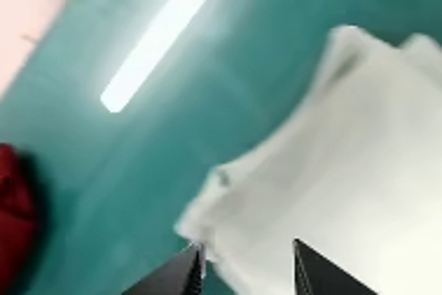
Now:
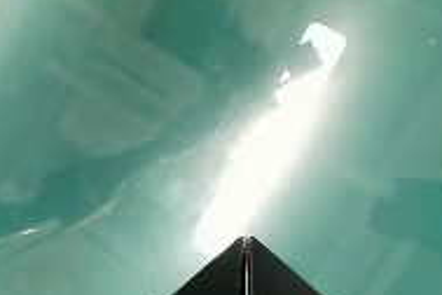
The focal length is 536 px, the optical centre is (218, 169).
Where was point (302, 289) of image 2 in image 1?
on the gripper
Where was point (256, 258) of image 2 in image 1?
on the gripper
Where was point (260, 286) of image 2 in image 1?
on the gripper
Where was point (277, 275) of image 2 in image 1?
on the gripper
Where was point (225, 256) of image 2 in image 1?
on the gripper
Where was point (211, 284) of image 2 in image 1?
on the gripper
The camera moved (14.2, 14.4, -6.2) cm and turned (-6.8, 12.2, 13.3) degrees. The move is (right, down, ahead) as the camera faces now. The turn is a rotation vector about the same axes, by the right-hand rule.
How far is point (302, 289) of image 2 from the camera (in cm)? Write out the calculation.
Same point in image 1: it moves with the camera, so can't triangulate
Depth: about 12.6 cm
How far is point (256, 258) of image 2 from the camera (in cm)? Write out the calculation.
Same point in image 1: it moves with the camera, so can't triangulate
Depth: about 14.7 cm
